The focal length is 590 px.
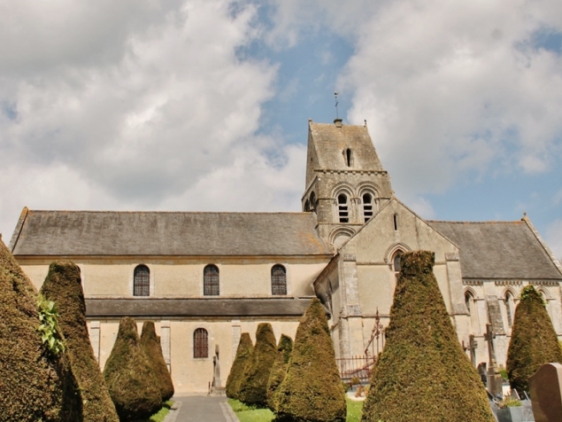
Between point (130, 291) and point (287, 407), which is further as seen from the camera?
point (130, 291)

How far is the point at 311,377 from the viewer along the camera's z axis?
50.2 feet

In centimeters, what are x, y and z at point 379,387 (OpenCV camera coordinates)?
(167, 300, 1002)

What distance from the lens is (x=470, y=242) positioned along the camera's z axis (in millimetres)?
36147

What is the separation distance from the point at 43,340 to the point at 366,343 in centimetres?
2282

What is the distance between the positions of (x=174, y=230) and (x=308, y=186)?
31.8ft

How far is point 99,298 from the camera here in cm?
3236

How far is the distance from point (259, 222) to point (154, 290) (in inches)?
310

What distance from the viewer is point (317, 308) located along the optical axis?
16670 millimetres

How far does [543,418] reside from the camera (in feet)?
35.0

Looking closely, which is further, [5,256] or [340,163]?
[340,163]

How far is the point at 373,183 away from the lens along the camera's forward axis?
124 feet

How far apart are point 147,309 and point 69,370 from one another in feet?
78.5

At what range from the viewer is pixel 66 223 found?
1382 inches

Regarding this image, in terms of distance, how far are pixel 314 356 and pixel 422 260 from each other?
578cm

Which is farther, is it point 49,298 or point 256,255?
point 256,255

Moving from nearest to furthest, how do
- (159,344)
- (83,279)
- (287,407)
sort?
1. (287,407)
2. (159,344)
3. (83,279)

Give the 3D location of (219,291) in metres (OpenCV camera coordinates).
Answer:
(-3.47, 4.55, 33.76)

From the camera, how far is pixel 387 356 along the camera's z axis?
402 inches

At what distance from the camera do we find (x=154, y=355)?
24.6 metres

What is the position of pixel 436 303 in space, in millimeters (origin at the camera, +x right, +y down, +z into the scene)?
(2769, 1644, 10477)

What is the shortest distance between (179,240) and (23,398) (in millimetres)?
28713

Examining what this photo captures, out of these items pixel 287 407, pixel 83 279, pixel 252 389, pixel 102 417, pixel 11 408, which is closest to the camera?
pixel 11 408
